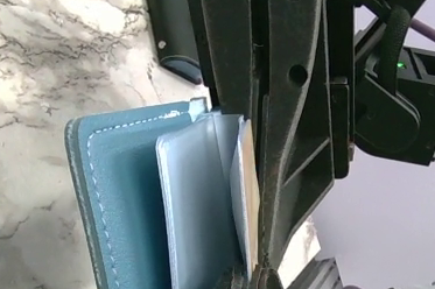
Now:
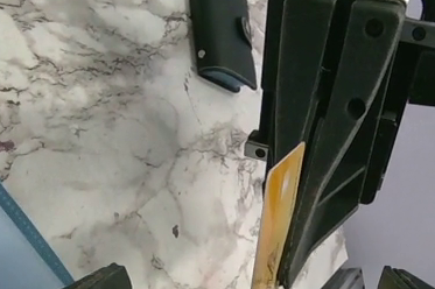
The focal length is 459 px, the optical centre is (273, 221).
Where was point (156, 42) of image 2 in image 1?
[118, 32]
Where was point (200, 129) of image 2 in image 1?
hidden
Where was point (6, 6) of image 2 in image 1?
out of view
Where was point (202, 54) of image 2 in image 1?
[162, 44]
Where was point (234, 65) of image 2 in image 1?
[195, 55]
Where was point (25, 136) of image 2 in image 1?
out of view
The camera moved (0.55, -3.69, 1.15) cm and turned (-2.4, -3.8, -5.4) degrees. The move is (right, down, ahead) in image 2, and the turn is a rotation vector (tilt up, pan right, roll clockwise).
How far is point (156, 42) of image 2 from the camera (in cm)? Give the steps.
Match in image 1: (118, 32)
Lens distortion: small
Without the rotation = (118, 32) rotated by (2.4, 3.8, 5.4) degrees = (168, 0)
Disparity in y = 0 − 42 = -42 px
Pixels from centre = 0 − 221 = -221 px
Depth = (focal length × move down − pixels from centre × move ahead) ÷ disparity = (459 × (-3.69) − (-221) × 1.15) ÷ (-42) = (-1693.71 − (-254.15)) ÷ (-42) = -1439.56 ÷ (-42) = 34.3 cm
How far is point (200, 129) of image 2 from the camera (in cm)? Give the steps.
Match in image 1: hidden, so can't triangulate
Depth by eye ≈ 38.6 cm
